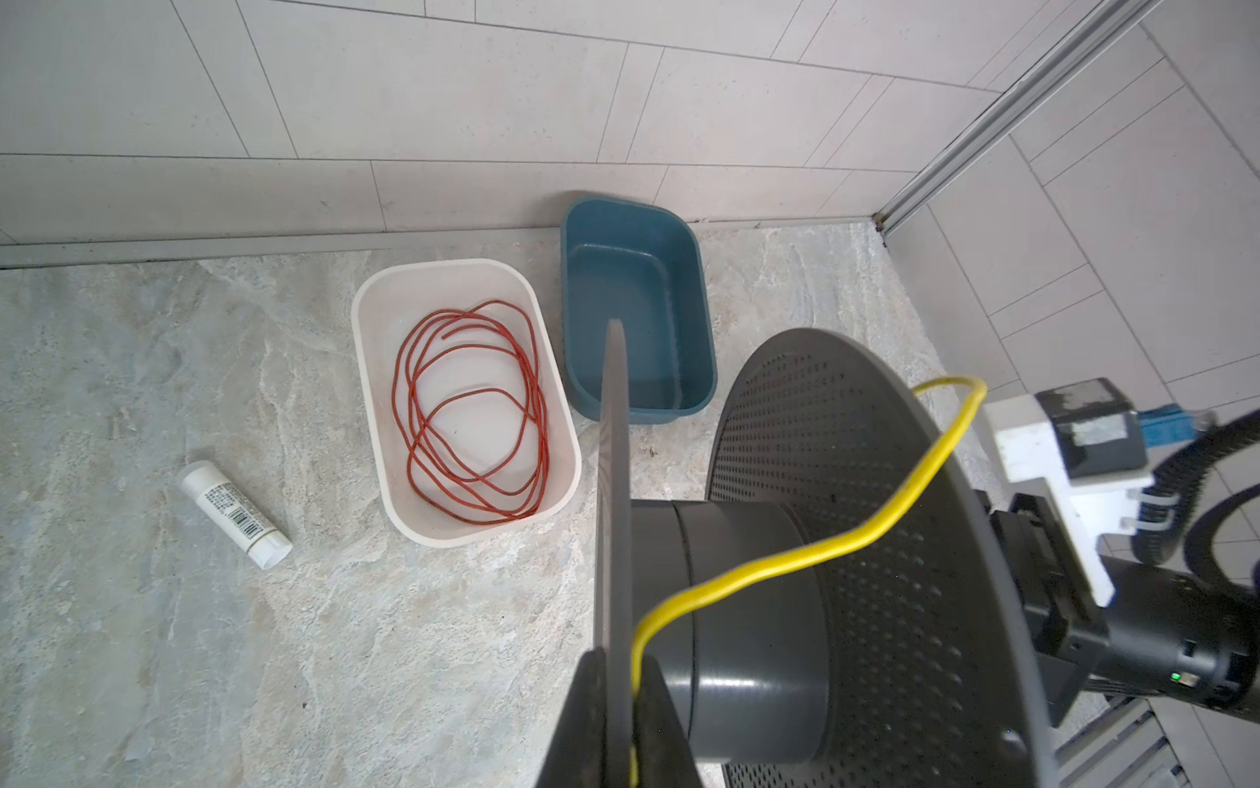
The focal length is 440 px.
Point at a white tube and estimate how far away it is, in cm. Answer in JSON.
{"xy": [216, 496], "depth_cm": 34.4}
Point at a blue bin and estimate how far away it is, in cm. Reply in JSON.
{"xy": [632, 274], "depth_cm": 55.3}
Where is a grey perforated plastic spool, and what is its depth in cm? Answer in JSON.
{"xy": [824, 428], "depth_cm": 12.7}
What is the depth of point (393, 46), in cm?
34.9
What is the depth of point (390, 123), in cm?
40.1
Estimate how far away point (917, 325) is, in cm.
68.8
